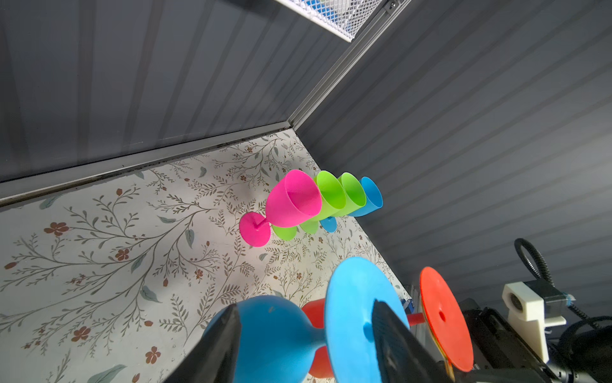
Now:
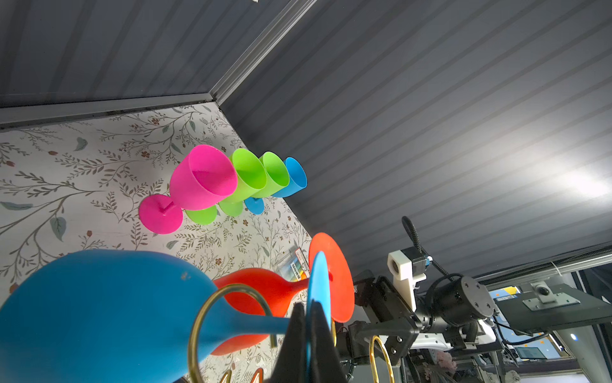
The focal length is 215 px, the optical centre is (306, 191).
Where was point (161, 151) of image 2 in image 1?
[254, 175]
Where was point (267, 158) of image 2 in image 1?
[345, 179]
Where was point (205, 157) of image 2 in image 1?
[294, 180]
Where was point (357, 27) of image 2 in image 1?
[436, 40]
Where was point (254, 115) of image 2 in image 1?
[326, 137]
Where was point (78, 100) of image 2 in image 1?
[200, 137]
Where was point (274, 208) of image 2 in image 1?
[346, 227]
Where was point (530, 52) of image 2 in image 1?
out of view
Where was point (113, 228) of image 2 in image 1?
[223, 240]
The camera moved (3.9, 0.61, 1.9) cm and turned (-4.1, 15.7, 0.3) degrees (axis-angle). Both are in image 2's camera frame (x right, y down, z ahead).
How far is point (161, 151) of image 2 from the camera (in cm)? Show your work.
In image 1: (254, 175)
Lens distortion: small
Corrected for the turn = (254, 175) rotated by (4.1, -15.7, -0.3) degrees = (184, 157)
Disparity in x = 184 − 161 = 23 px
Pixels from centre = 184 − 306 = -122 px
Depth = (focal length × move right − pixels from centre × move ahead) ÷ disparity = (215 × 3.9 − (-122) × 1.9) ÷ 23 = (838.5 − (-231.8)) ÷ 23 = 1070.3 ÷ 23 = 46.5 cm
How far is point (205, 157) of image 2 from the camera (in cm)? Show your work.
In image 1: (294, 180)
Lens distortion: small
Corrected for the turn = (294, 180) rotated by (4.1, -15.7, -0.3) degrees = (232, 164)
Disparity in x = 232 − 205 = 27 px
Pixels from centre = 232 − 306 = -74 px
Depth = (focal length × move right − pixels from centre × move ahead) ÷ disparity = (215 × 3.9 − (-74) × 1.9) ÷ 27 = (838.5 − (-140.6)) ÷ 27 = 979.1 ÷ 27 = 36.3 cm
